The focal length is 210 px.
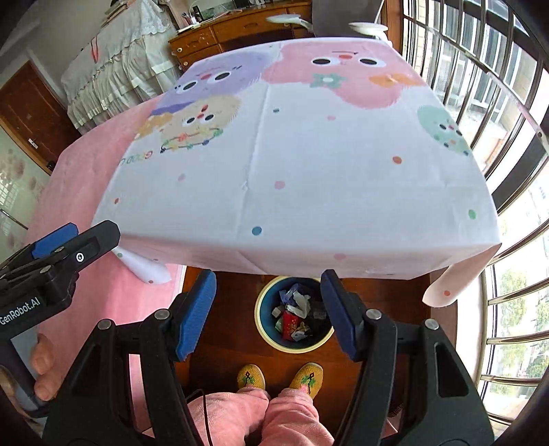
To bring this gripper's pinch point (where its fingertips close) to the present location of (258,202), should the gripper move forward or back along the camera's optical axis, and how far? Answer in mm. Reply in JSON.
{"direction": "forward", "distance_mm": 115}

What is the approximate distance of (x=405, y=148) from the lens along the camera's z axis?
230mm

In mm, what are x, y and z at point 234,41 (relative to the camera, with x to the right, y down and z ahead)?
(-227, -1142, 1026)

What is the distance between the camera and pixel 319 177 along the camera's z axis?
240 millimetres

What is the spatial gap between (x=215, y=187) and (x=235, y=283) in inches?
27.65

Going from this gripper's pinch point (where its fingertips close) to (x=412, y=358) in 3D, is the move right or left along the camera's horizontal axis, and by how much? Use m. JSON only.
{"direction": "right", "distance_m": 0.058}

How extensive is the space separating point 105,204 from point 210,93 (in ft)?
1.09

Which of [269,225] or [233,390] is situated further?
[233,390]

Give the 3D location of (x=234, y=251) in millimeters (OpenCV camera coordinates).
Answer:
(-38, 40, 234)

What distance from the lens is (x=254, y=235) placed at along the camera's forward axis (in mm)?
227

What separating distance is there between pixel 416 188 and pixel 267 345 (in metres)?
0.78

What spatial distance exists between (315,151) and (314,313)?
1.983ft

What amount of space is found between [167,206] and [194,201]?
4.8cm

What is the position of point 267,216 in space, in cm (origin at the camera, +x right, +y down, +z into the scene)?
(-0.2, 0.0, 23.4)

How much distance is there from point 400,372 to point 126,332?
0.98 meters

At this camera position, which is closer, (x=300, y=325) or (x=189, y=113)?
(x=189, y=113)

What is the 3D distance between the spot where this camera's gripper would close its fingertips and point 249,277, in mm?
791

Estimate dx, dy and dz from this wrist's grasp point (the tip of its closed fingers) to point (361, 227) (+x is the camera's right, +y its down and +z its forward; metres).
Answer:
(0.094, -0.024, 0.073)

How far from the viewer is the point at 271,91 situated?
353 millimetres

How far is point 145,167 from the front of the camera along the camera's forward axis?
0.34 metres

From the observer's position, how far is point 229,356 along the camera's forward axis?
29.02 inches

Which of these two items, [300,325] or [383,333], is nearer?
[383,333]

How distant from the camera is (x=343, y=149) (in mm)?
252

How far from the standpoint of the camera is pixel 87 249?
99 millimetres

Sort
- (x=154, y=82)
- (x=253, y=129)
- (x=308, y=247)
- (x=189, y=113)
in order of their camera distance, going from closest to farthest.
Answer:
(x=308, y=247), (x=253, y=129), (x=189, y=113), (x=154, y=82)

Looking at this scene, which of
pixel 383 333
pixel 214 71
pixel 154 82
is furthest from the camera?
pixel 154 82

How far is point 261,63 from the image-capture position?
1.435 ft
